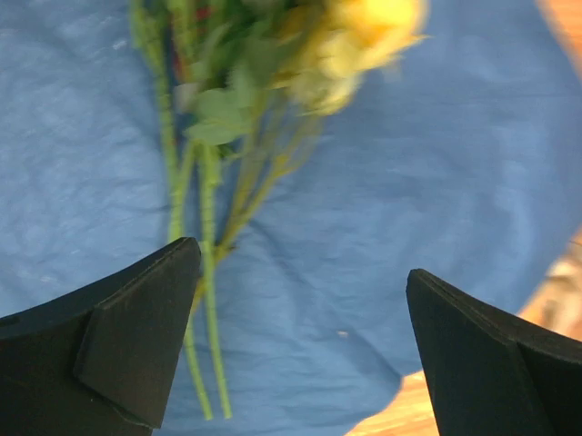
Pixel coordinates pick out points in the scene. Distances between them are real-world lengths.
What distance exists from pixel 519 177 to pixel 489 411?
0.995 feet

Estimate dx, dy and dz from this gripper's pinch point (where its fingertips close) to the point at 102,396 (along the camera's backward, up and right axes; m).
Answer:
(0.067, -0.017, -0.042)

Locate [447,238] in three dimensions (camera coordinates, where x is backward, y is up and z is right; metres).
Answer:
(-0.345, -0.018, 0.139)

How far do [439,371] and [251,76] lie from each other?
155mm

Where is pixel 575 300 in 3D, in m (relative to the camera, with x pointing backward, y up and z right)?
(-0.414, -0.089, 0.308)

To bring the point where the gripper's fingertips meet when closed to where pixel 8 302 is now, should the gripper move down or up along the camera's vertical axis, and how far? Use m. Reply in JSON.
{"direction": "down", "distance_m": 0.036}

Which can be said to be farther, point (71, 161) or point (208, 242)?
point (208, 242)

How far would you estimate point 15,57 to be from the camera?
8.29 inches

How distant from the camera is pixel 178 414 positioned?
0.336m

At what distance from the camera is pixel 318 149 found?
27.5 centimetres

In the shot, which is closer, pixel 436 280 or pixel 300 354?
pixel 436 280

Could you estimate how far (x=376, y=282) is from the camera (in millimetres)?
340

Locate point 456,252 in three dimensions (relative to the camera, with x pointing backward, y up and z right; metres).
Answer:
(-0.348, -0.031, 0.148)

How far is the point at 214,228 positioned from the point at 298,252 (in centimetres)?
6.9

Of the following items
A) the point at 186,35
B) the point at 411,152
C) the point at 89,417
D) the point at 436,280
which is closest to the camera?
the point at 89,417

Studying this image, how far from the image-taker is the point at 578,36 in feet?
0.995

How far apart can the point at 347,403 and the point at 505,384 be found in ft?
1.152

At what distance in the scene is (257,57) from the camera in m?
0.190

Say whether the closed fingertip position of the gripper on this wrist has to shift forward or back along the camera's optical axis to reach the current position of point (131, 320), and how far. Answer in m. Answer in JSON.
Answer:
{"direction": "back", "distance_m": 0.054}

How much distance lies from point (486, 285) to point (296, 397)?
202 mm

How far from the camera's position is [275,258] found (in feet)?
0.992

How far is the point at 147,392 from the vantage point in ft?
0.348

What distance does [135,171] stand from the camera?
0.820 ft

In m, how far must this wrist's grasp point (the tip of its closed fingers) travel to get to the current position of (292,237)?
0.149

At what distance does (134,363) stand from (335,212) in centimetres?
21.8

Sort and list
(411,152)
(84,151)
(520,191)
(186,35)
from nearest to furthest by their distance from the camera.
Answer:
1. (186,35)
2. (84,151)
3. (411,152)
4. (520,191)

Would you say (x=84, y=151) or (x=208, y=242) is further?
(x=208, y=242)
